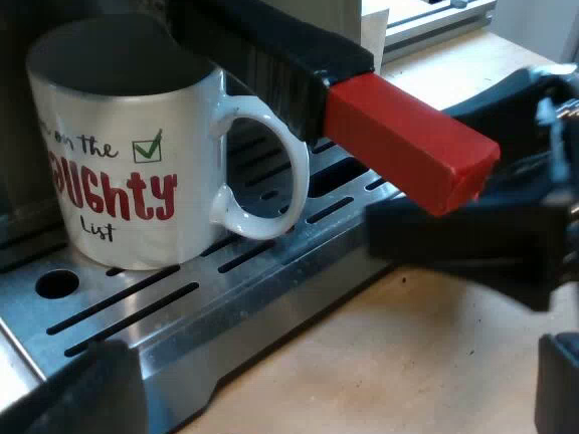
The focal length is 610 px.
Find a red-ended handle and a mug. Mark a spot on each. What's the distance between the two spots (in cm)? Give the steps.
Red-ended handle: pixel (436, 160), depth: about 15.0 cm
Mug: pixel (137, 113), depth: about 23.7 cm
Offset in the image plane: about 10.5 cm
Depth offset = 23.7 - 15.0 = 8.7 cm
Total distance = sqrt(offset in the image plane^2 + depth offset^2) = sqrt(10.5^2 + 8.7^2) = 13.6 cm
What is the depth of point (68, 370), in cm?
10.2
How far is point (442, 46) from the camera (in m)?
0.660
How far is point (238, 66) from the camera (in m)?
0.189
